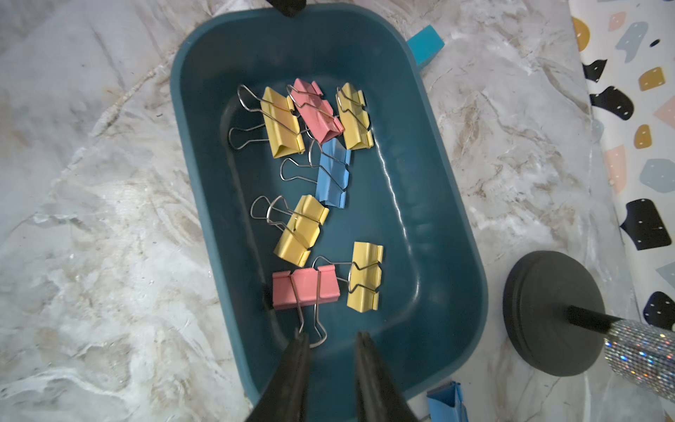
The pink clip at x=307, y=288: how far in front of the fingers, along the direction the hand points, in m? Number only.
0.078

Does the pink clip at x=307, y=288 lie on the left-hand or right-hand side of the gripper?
left

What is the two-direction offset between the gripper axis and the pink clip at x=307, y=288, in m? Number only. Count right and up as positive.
[-0.021, -0.047]

